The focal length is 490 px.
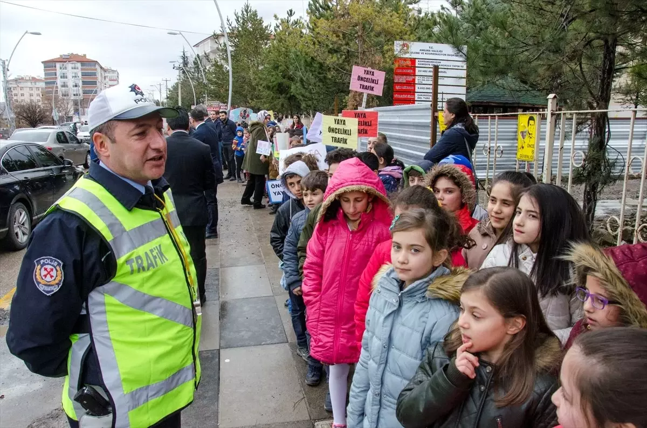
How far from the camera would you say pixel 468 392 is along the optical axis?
174 centimetres

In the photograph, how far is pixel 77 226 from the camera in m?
1.72

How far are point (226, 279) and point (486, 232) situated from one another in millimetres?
4211

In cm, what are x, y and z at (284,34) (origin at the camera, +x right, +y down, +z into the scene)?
(-154, -718, 1938)

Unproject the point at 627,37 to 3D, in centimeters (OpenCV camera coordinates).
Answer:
(306, -178, 489)

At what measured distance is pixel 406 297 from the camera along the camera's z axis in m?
2.30

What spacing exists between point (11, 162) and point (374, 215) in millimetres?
7891

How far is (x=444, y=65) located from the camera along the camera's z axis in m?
9.45

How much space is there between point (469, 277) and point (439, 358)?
34cm

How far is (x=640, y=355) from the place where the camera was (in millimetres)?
1133

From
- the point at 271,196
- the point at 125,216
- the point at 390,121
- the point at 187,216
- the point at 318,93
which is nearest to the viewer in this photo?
the point at 125,216

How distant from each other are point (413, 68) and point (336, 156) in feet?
21.0

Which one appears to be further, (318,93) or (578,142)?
(318,93)

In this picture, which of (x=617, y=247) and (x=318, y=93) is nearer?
(x=617, y=247)

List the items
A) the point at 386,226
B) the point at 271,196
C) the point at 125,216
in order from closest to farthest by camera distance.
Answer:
the point at 125,216, the point at 386,226, the point at 271,196

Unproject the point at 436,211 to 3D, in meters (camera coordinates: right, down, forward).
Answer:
(0.59, -0.01, 2.56)

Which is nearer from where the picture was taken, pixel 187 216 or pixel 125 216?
pixel 125 216

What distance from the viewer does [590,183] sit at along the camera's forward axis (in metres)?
5.17

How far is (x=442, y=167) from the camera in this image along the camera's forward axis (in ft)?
11.5

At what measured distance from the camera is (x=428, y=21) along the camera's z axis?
12.4 metres

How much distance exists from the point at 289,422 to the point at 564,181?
20.1 ft

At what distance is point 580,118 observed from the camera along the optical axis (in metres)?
6.29

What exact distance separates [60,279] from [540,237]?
205 centimetres
